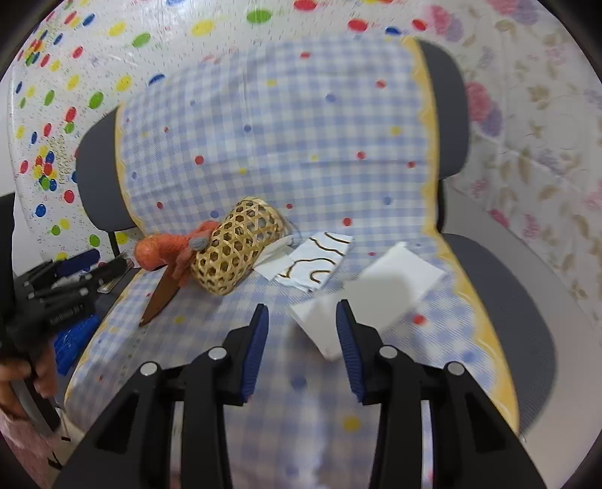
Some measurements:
Please tell me the depth of the point at x=434, y=296 as seen from the camera.
[A] 24 inches
[B] 38 inches
[C] 15 inches
[D] 10 inches
Answer: D
what's the gap in depth from the point at x=260, y=371 to the point at x=203, y=154
[A] 5 inches
[B] 2 inches
Answer: A
What's the camera's distance to the point at x=344, y=166?
[A] 9 inches
[B] 13 inches
[C] 6 inches
Answer: B
I want the depth gap: how far behind the point at x=374, y=298 is the point at x=370, y=214?
[A] 8 inches
[B] 4 inches
Answer: B
Distance of the point at x=482, y=301 from camera < 4.2 inches?
[A] Yes
[B] No
Answer: B
